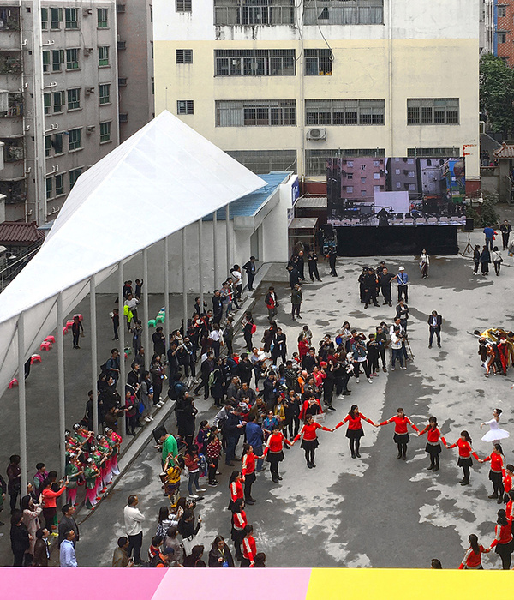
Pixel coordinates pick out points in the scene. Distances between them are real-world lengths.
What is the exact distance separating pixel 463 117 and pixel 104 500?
30.6 metres

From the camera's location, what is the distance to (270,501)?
59.7 ft

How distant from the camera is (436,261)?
1492 inches

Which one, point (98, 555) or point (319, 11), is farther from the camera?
point (319, 11)

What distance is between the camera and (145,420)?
2184cm

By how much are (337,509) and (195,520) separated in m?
2.72

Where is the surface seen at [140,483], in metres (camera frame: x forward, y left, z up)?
(18.92, 2.26, -3.58)

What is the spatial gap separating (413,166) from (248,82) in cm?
1060

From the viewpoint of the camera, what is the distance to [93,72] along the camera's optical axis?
54281mm

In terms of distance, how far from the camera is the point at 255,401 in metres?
21.2

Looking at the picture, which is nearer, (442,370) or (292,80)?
(442,370)

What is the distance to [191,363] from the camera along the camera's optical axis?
2447 cm

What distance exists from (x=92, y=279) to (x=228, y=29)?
89.4ft

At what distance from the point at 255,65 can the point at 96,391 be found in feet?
93.4

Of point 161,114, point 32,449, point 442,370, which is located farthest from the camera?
point 161,114

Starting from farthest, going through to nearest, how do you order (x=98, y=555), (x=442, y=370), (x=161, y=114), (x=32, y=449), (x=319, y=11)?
1. (x=319, y=11)
2. (x=161, y=114)
3. (x=442, y=370)
4. (x=32, y=449)
5. (x=98, y=555)

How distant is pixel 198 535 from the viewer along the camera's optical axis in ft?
55.4

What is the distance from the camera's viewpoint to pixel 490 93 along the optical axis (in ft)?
227

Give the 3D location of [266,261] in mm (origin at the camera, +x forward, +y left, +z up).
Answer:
(38375, -390, 1541)

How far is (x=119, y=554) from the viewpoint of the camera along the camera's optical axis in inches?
550

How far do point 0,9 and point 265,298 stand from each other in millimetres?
22470

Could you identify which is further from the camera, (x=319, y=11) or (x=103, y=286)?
(x=319, y=11)

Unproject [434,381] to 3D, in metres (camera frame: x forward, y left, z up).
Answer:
(24.41, -4.47, -2.04)
